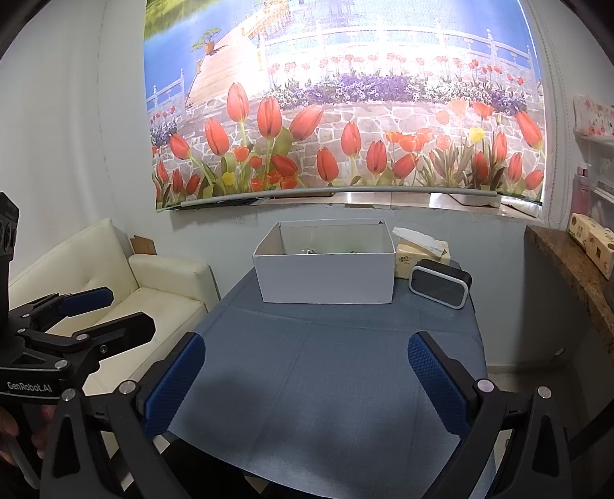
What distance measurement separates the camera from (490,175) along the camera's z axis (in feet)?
1.854

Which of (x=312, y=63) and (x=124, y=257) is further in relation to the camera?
(x=124, y=257)

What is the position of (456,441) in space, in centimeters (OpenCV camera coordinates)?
(20.2, 25.1, 20.3)

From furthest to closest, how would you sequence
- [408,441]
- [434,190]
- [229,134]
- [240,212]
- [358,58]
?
[240,212] > [229,134] > [434,190] > [358,58] > [408,441]

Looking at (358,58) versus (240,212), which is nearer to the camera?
(358,58)

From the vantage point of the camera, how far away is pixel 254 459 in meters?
0.226

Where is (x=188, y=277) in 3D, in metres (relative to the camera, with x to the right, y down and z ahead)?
(-0.526, 0.121, 0.992)

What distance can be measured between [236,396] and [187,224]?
86.0cm

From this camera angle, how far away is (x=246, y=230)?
89.9 centimetres

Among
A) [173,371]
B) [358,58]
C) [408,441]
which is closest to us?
[173,371]

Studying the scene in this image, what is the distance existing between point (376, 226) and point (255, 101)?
0.516m

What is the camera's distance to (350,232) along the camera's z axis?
0.650 metres

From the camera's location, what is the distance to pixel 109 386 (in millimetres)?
556

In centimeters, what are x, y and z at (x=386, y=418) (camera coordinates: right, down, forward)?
(11.1, 23.0, 26.6)

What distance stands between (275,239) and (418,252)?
0.362 meters

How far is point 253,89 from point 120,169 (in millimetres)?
904

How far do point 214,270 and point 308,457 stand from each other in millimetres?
938

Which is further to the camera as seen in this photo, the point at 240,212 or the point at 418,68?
the point at 240,212

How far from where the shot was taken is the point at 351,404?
296 millimetres

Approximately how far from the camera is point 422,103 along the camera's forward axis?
528mm

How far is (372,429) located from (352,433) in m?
0.028

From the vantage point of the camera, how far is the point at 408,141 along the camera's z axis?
23.38 inches

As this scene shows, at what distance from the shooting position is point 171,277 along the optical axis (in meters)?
1.047
